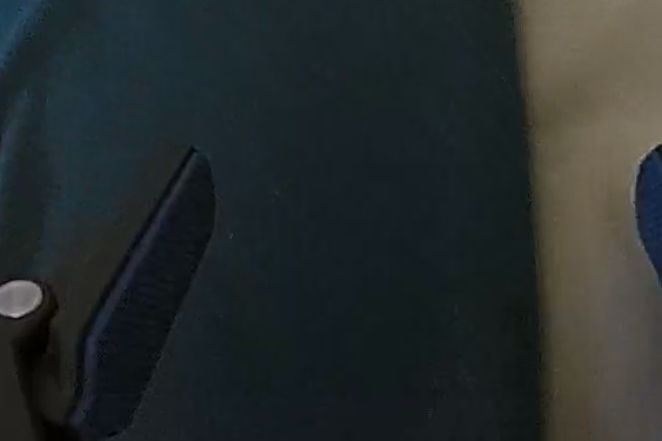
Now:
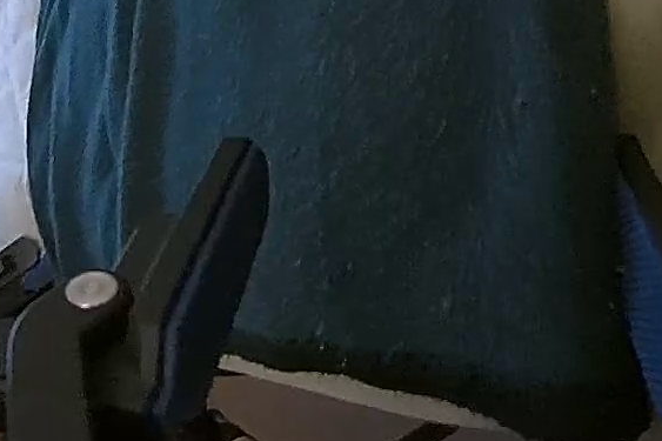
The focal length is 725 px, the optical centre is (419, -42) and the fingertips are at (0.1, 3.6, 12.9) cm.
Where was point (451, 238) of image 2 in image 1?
out of view
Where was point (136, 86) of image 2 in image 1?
out of view
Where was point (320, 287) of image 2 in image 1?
out of view
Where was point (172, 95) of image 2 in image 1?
[44, 263]
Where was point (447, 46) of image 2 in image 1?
[379, 306]
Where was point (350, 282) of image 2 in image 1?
out of view
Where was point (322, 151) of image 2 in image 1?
[226, 350]
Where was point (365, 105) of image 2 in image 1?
[281, 327]
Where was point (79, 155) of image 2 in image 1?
out of view
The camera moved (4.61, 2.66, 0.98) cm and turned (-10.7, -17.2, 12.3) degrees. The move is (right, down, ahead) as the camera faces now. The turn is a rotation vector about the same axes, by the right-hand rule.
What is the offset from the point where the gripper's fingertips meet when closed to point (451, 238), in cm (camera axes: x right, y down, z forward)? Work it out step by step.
Same point in image 1: out of view, so can't triangulate
Depth by eye ≈ 12.8 cm
Right of the camera ≈ 0.6 cm
Down from the camera ≈ 5.2 cm
From the fingertips = (right, down, depth) − fingertips = (0.6, 5.2, 12.8) − (0.1, 3.6, 12.9) = (0.5, 1.6, -0.1) cm
Would the fingertips close on that exact spot? maybe
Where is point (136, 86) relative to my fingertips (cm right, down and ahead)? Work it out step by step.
Same point in image 1: out of view, so can't triangulate
Depth by eye ≈ 24.4 cm
Right of the camera ≈ -10.2 cm
Down from the camera ≈ 4.6 cm
From the fingertips = (right, down, depth) − fingertips = (-10.2, 4.6, 24.4) − (0.1, 3.6, 12.9) = (-10.3, 1.0, 11.5) cm
Would the fingertips close on that exact spot? no
